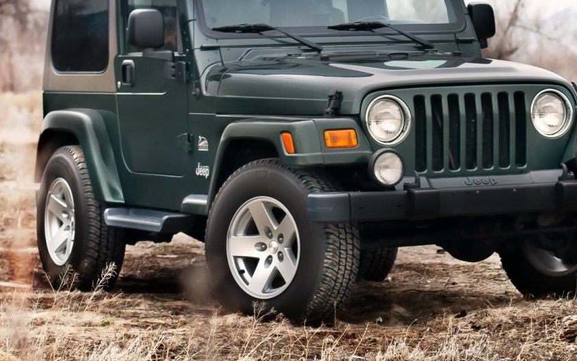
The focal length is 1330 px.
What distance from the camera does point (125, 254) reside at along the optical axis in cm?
957

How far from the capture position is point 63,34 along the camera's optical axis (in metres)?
8.77

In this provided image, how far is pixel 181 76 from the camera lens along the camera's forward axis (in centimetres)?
735

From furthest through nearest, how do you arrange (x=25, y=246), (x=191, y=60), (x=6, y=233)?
(x=6, y=233) > (x=191, y=60) > (x=25, y=246)

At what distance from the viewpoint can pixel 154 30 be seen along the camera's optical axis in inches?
277

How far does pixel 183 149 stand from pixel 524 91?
6.35 ft

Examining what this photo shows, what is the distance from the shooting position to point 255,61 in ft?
23.6

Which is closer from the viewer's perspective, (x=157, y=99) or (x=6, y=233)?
(x=157, y=99)

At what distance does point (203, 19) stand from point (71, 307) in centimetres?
170

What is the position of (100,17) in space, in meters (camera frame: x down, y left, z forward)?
(-1.00, 1.14, 8.28)

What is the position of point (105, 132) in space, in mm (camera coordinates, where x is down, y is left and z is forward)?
(-288, 1090, 8141)

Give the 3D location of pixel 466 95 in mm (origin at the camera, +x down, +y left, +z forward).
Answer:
(-426, -894, 6638)

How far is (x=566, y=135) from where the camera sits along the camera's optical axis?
680cm

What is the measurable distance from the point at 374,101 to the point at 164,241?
7.04 ft

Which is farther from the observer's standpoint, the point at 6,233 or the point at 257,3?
the point at 6,233

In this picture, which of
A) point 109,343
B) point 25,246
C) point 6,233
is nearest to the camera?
point 25,246

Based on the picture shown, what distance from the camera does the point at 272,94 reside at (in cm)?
675

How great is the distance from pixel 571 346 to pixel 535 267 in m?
1.70

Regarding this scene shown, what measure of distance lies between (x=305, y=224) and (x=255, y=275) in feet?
1.55

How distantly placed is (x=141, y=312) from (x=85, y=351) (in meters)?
1.31

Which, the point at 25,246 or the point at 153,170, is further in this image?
the point at 153,170

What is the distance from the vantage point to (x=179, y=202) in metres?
7.56

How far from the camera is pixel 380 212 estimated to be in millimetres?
6247
